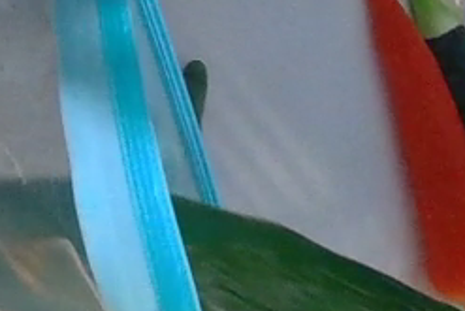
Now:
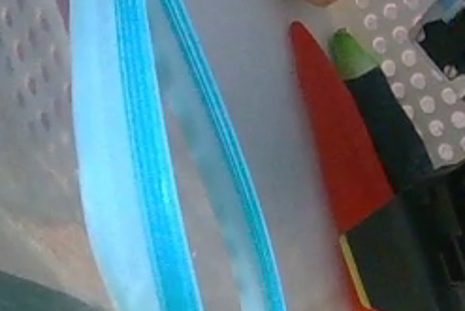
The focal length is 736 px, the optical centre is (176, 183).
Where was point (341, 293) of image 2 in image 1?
[419, 268]
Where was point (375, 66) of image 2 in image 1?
[459, 24]
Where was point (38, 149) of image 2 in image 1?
hidden
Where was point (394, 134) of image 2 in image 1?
out of view
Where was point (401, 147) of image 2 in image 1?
out of view
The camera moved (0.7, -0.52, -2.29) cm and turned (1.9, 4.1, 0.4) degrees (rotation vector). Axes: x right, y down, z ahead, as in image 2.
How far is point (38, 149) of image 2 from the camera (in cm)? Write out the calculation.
Same point in image 1: hidden, so can't triangulate
Depth by eye: about 33.0 cm
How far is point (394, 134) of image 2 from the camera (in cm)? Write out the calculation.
Same point in image 1: out of view, so can't triangulate
Depth by eye: about 42.2 cm
